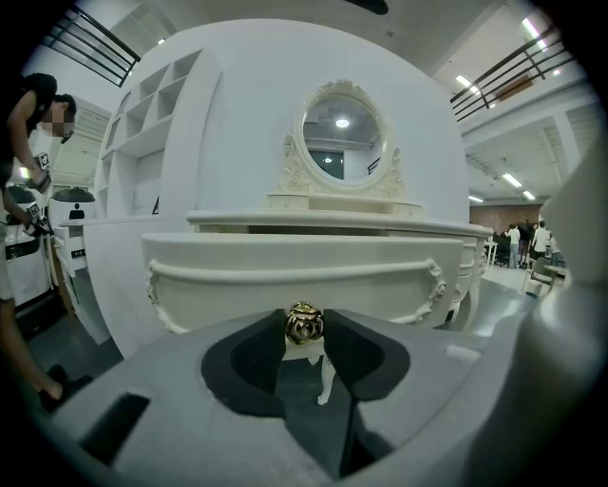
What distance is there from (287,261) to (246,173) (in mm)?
738

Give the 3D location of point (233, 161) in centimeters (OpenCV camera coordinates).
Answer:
(-38.5, -43.8, 67.8)

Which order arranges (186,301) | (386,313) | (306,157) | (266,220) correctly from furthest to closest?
1. (306,157)
2. (266,220)
3. (386,313)
4. (186,301)

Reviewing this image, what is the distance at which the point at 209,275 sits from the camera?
11.1 centimetres

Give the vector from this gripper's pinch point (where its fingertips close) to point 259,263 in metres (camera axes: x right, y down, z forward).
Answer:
(-0.045, -0.035, 0.006)

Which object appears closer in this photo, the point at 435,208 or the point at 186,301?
the point at 186,301

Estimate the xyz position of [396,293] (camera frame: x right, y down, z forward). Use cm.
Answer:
(9.9, 5.6, 13.3)

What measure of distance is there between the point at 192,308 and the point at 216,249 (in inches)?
2.68

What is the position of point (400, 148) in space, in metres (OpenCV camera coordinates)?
(0.552, -0.530, 0.646)

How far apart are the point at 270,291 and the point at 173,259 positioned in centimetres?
10.0

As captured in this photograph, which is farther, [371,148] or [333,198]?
[371,148]

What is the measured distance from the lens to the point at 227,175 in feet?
2.258

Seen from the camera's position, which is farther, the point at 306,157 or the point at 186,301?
the point at 306,157

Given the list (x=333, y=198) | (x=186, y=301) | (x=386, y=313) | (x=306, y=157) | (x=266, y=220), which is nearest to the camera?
(x=186, y=301)

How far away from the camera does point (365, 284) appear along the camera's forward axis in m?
0.129

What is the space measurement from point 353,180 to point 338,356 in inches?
30.38

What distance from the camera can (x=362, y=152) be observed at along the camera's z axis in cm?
68.3

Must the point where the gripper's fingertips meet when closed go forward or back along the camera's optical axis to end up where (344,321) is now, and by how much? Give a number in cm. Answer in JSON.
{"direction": "back", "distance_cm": 2.3}

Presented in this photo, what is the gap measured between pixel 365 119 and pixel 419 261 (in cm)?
93.1

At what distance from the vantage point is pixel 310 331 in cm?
10.2

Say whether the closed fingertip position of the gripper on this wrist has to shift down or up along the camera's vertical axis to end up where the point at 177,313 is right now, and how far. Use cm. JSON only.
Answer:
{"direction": "down", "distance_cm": 2.2}

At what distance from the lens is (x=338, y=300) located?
0.126 m

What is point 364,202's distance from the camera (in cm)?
58.6

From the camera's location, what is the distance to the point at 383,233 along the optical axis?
0.314 metres

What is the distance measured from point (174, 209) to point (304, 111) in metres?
0.839

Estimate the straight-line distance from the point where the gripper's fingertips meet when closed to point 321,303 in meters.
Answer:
0.016

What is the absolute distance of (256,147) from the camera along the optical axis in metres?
0.667
